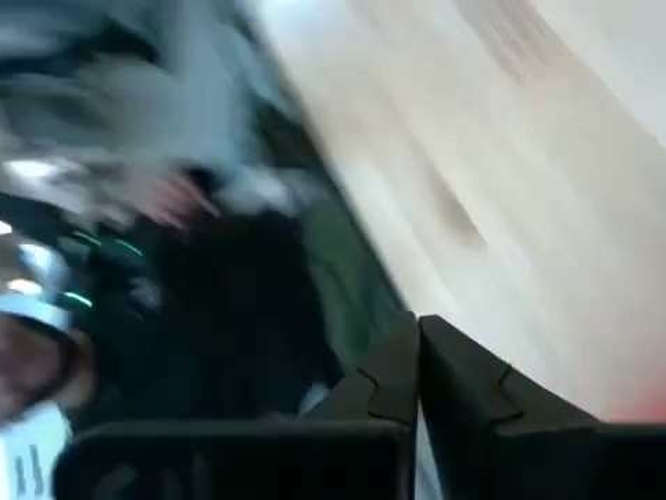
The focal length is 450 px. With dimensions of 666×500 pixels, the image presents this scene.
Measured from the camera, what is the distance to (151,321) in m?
0.646

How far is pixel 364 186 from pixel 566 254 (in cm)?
17.6

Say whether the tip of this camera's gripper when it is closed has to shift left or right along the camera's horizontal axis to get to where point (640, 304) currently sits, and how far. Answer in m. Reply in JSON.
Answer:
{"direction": "right", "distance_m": 0.108}

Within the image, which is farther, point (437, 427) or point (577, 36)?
point (577, 36)

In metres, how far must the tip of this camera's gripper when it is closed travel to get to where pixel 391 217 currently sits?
0.223

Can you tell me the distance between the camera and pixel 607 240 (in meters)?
0.184

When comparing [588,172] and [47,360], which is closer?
[588,172]

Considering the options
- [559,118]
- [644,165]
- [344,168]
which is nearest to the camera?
[644,165]

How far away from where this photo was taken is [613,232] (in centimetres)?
18.1

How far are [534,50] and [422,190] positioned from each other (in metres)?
0.110

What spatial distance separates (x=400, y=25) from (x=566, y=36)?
117mm

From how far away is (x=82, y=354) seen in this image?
0.626 metres

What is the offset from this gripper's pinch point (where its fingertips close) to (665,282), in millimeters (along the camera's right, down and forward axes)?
(111, -7, 59)

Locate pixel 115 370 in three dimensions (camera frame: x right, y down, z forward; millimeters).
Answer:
(-291, 162, 632)

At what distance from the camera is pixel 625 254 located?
7.03 inches

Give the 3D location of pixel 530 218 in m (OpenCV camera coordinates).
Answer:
(0.098, -0.015, 0.217)

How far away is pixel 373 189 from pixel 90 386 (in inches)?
19.97

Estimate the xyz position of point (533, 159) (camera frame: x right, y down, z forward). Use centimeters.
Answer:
(9.5, -4.3, 20.9)

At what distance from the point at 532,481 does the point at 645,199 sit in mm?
164

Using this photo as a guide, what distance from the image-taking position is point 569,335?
0.211 m

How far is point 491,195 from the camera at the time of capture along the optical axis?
0.777 ft

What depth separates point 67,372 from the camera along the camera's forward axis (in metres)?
0.602

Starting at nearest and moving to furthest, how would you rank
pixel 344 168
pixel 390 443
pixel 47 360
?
pixel 390 443, pixel 344 168, pixel 47 360

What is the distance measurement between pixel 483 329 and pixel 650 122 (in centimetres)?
14.4

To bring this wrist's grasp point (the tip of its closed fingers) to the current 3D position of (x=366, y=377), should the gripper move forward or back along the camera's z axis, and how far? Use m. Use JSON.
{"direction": "back", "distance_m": 0.036}

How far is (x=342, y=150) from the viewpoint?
14.43 inches

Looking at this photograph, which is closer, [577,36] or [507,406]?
[507,406]
